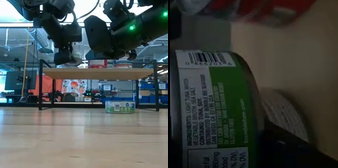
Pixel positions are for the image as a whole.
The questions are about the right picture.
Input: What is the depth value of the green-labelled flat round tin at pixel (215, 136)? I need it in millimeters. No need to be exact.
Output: ~82 millimeters.
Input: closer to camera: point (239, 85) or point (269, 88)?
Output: Point (239, 85).
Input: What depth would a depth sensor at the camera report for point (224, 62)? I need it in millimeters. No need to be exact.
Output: ~100 millimeters.
